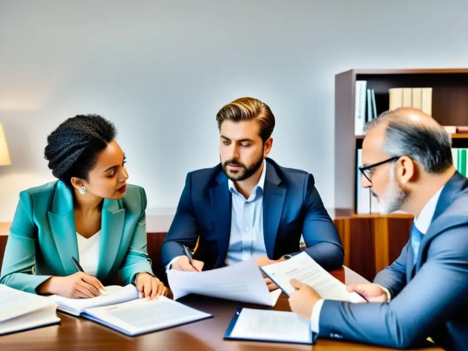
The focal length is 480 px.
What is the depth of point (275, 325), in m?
1.285
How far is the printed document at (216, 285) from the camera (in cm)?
154.5
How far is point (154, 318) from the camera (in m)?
1.457
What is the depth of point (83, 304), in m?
1.564
